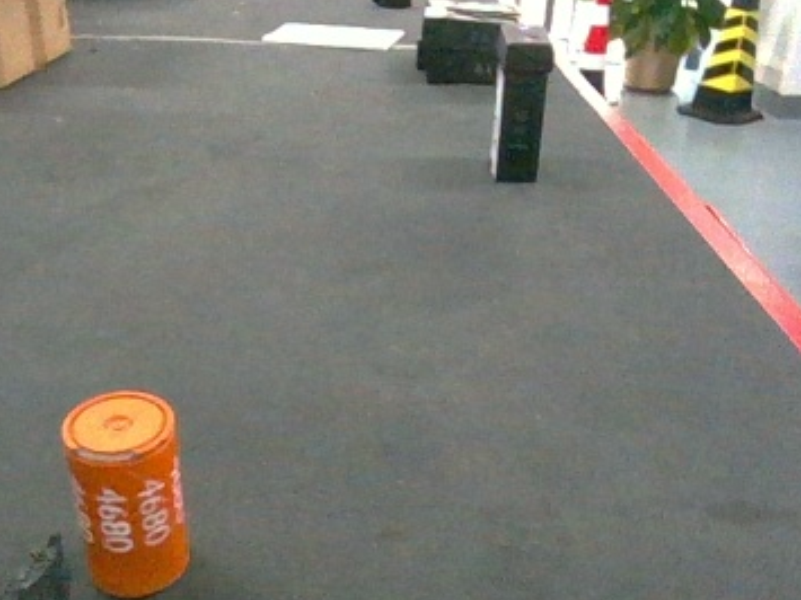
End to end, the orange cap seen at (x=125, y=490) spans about 90 mm.
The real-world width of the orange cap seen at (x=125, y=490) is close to 43 mm.
